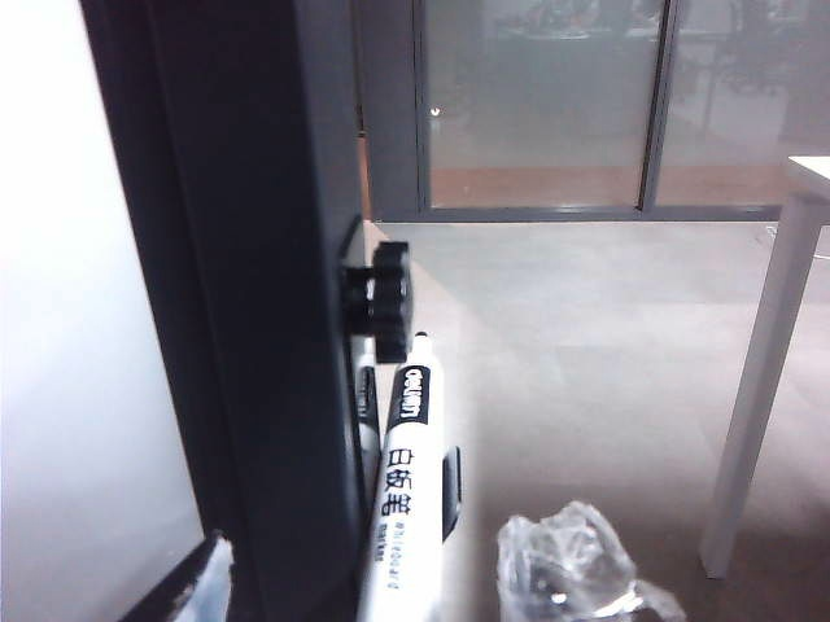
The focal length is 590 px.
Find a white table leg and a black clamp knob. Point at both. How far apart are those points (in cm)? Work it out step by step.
White table leg: pixel (799, 227), depth ≈ 77.6 cm
Black clamp knob: pixel (379, 290), depth ≈ 9.7 cm
Gap across the image ≈ 51.2 cm
Depth gap = 77.6 - 9.7 = 67.9 cm
Straight-line distance = √(gap across the image² + depth gap²) = √(51.2² + 67.9²) = 85.0 cm
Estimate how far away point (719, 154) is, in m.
2.475
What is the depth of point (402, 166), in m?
2.535
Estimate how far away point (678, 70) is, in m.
2.342
